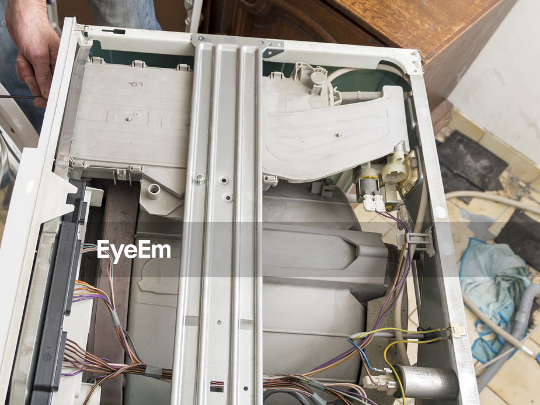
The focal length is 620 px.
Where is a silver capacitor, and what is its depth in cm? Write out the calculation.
Pixel: (428, 383)
Edges: (399, 378), (458, 387)
Size in pixels = sqrt((458 - 399)^2 + (387 - 378)^2) = 60 px
True size ≈ 7.6 cm
Depth = focal length * true size / size in pixels = 620 * 7.6 / 60 = 78.5 cm
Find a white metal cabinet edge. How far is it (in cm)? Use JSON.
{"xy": [17, 258], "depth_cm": 79.2}
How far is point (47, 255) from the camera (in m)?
0.801
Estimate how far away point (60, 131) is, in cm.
88.3
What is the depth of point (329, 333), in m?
0.931
